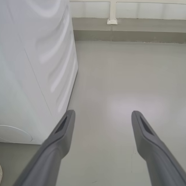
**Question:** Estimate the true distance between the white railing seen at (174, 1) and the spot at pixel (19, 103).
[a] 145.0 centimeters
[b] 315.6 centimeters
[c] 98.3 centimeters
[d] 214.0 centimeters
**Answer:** c

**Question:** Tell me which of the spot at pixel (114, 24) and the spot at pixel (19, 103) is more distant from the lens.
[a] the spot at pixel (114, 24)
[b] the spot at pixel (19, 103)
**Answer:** a

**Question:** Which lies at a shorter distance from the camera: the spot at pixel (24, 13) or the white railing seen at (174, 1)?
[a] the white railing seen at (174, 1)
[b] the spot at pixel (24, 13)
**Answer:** b

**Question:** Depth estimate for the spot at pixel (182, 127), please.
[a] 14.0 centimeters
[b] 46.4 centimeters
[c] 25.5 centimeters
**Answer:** b

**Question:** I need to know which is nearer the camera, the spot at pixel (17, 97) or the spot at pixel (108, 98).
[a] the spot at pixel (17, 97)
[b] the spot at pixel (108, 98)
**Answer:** a

